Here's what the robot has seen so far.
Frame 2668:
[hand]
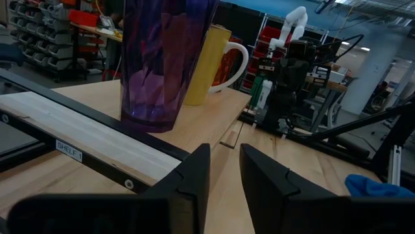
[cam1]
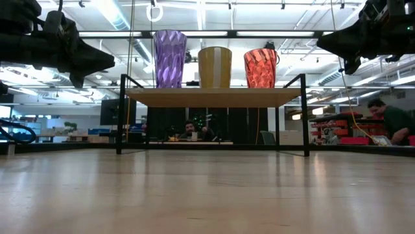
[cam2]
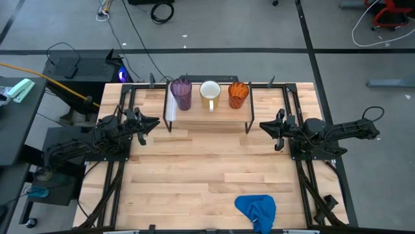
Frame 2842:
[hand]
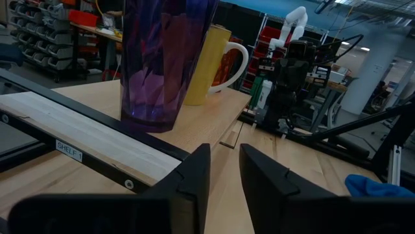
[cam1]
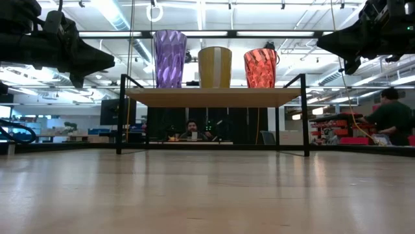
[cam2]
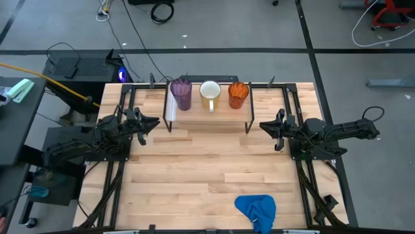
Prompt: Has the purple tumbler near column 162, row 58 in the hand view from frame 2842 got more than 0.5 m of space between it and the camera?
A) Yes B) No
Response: B) No

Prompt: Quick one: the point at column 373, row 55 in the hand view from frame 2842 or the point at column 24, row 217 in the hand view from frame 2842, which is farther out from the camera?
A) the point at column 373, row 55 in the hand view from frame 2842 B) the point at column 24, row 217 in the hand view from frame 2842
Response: A) the point at column 373, row 55 in the hand view from frame 2842

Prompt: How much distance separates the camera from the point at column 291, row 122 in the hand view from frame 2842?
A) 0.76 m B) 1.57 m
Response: A) 0.76 m

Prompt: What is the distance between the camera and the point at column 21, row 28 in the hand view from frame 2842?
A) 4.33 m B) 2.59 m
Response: B) 2.59 m

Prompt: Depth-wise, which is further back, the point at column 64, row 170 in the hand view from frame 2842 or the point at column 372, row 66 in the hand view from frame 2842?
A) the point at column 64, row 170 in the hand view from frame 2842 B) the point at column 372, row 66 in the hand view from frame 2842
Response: B) the point at column 372, row 66 in the hand view from frame 2842

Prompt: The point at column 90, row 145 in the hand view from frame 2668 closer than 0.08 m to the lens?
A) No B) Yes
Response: A) No

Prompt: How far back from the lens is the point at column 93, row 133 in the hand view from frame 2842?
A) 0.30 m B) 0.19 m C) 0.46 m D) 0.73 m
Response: B) 0.19 m

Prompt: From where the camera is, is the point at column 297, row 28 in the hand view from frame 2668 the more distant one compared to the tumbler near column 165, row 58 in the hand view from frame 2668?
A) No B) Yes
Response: B) Yes

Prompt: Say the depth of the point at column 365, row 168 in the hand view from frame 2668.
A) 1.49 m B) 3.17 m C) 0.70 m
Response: C) 0.70 m

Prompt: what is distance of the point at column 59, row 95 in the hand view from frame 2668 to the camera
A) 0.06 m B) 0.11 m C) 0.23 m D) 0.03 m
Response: C) 0.23 m

